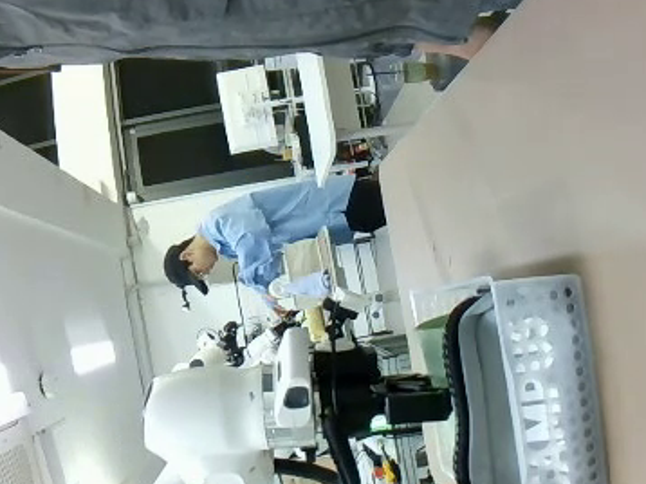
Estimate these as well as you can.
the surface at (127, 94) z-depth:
5.070 m.
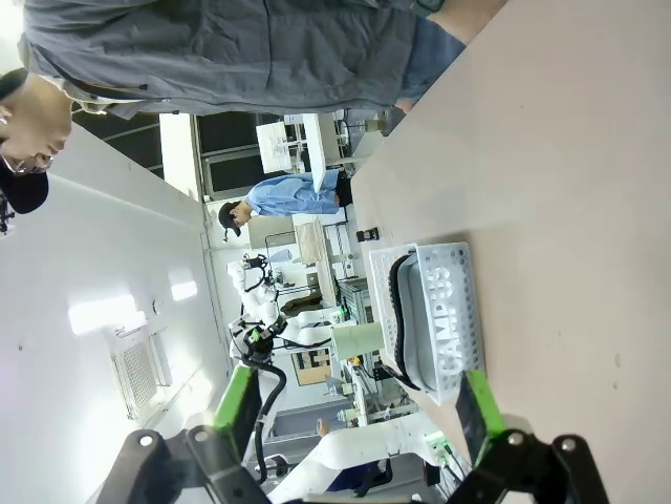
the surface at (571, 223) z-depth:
0.264 m.
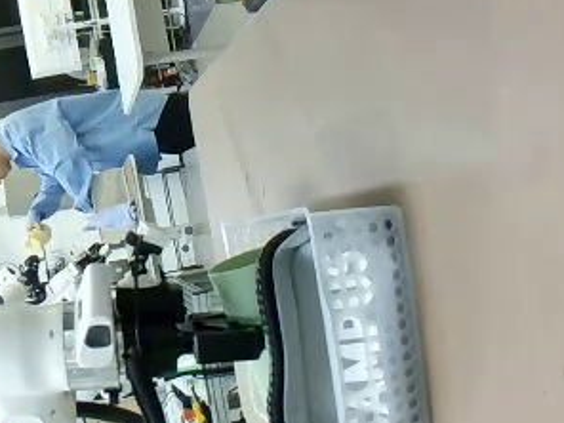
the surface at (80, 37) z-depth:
3.934 m.
